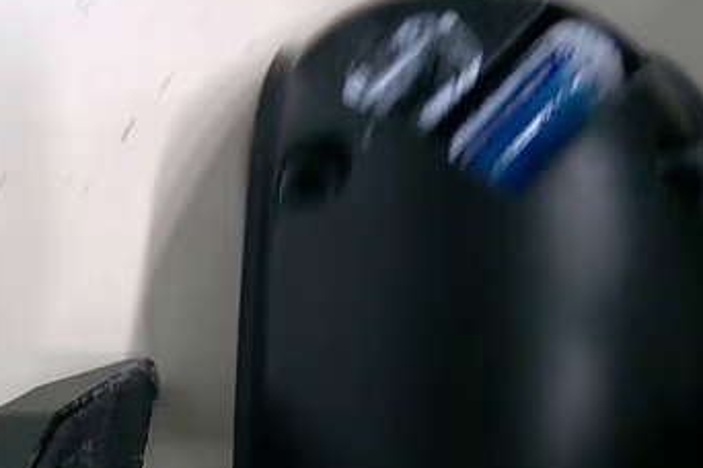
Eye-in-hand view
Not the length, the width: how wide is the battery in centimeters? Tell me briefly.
Roughly 1.0 centimeters.
